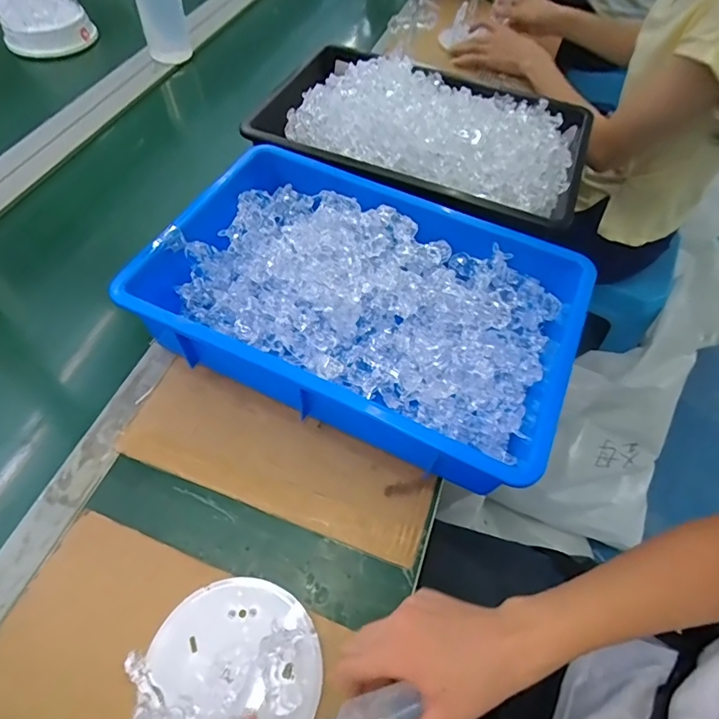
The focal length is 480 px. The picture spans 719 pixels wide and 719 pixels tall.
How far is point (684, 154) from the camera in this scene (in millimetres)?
715

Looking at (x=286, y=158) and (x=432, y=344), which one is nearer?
(x=432, y=344)

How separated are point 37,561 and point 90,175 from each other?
0.804m

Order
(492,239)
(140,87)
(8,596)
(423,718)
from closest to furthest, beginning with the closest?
(423,718) < (8,596) < (492,239) < (140,87)

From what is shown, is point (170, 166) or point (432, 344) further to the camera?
point (170, 166)

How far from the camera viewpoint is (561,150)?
60.7 centimetres

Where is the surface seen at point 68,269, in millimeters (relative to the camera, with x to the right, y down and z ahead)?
(-598, -184, 975)

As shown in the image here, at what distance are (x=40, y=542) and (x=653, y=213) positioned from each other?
3.222ft

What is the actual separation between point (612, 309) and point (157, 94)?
1011 mm

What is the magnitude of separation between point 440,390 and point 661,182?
0.623 metres

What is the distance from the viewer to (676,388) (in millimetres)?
966

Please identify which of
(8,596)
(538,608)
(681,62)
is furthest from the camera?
(681,62)

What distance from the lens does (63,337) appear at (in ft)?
3.215

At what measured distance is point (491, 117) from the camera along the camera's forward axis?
0.585 m

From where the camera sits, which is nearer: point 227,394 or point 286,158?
point 227,394

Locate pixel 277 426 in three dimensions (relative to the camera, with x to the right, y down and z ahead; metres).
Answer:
(-0.081, 0.067, 0.472)

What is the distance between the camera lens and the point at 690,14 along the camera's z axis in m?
0.602

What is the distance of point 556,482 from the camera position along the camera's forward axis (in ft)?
3.324

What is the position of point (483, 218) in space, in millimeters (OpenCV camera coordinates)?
(137, -155, 525)

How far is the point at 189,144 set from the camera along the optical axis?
3.280 feet

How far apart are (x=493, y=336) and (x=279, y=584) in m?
0.302

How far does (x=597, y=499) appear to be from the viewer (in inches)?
41.23

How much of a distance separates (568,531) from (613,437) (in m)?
0.256
